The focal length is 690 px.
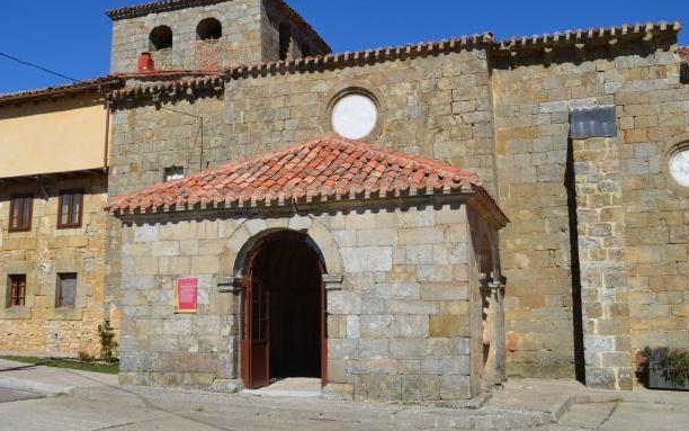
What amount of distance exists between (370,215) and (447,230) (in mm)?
1140

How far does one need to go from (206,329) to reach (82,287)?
9236mm

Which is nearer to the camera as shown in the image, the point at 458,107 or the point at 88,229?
the point at 458,107

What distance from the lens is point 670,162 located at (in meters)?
13.6

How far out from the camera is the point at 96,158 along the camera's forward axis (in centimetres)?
1834

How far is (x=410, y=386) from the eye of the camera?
31.3 ft

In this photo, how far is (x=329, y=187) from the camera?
10.3 metres

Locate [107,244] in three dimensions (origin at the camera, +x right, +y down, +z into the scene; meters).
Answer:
(-6.18, 0.76, 17.91)

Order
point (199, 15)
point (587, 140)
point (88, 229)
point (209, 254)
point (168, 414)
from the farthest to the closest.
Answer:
point (199, 15), point (88, 229), point (587, 140), point (209, 254), point (168, 414)

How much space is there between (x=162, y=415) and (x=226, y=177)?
4.30 metres

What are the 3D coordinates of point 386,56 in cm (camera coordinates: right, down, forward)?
(92, -347, 1512)

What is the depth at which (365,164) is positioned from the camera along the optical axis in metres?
11.0

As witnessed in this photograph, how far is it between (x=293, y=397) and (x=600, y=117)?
800 centimetres

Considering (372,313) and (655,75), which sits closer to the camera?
(372,313)

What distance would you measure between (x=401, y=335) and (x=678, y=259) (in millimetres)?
6643

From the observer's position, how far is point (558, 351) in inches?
537

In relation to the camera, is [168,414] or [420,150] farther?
[420,150]

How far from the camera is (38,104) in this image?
19.2m

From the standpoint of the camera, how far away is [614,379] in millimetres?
12542

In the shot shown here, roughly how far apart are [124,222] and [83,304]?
8120 mm

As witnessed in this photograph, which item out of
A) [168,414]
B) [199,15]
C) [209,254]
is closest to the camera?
[168,414]

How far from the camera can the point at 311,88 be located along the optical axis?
15.8 m

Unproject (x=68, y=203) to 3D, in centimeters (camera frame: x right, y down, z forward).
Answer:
(-771, -35, 1912)
